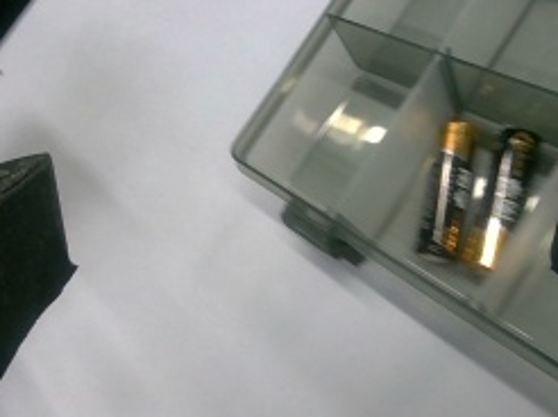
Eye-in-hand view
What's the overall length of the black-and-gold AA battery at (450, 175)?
around 4.7cm

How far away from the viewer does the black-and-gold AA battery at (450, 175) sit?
I'd say 16.7cm.

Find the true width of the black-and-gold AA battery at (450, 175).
Around 1.3cm across.

